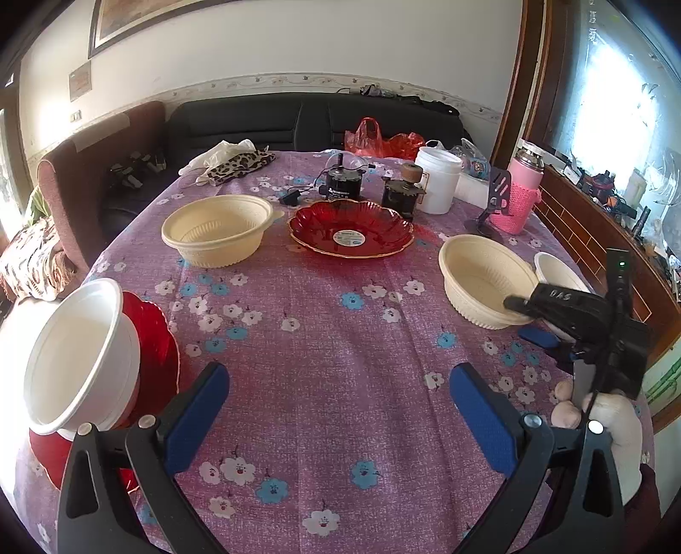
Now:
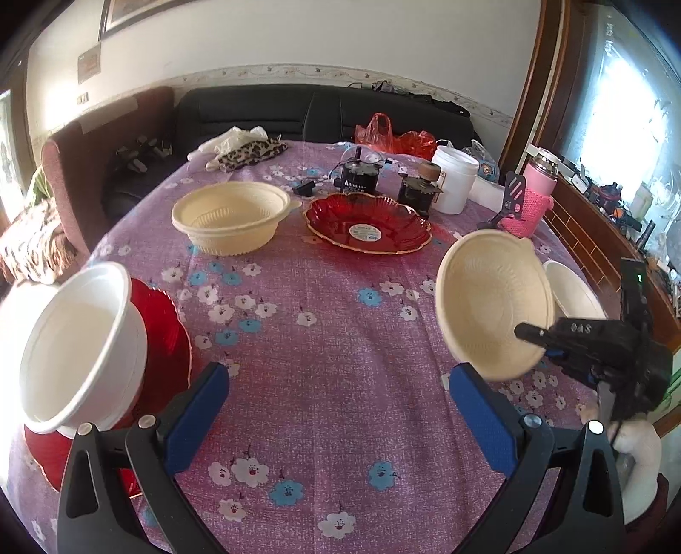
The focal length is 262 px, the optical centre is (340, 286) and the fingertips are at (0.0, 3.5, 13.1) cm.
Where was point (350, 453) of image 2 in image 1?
[332, 452]
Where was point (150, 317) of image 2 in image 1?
[143, 328]
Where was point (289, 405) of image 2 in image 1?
[273, 407]
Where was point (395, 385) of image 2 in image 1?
[376, 385]
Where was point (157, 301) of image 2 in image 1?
[149, 313]
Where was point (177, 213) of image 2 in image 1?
[167, 229]
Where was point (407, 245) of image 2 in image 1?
[389, 248]
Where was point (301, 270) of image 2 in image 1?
[286, 278]
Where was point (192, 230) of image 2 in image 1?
[181, 245]
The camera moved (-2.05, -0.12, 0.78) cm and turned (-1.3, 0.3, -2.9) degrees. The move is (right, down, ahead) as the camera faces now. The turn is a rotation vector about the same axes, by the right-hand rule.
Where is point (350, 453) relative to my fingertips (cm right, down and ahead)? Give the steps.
Same point in image 1: (332, 452)
Lens distortion: too large to triangulate
Estimated depth ≈ 16.7 cm
Right of the camera ≈ 0.7 cm
Down from the camera ≈ 12.4 cm
Offset = (right, down, depth) − fingertips = (0.7, 12.4, 16.7) − (0.0, 3.5, 13.1) = (0.7, 8.9, 3.6) cm
Between the fingers? no
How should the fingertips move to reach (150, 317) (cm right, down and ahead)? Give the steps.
Same point in image 1: (143, 328)
Lens distortion: too large to triangulate
Estimated depth ≈ 18.2 cm
Right of the camera ≈ -16.5 cm
Down from the camera ≈ 2.6 cm
Offset = (right, down, depth) − fingertips = (-16.5, 2.6, 18.2) − (0.0, 3.5, 13.1) = (-16.5, -0.9, 5.1) cm
Between the fingers? no
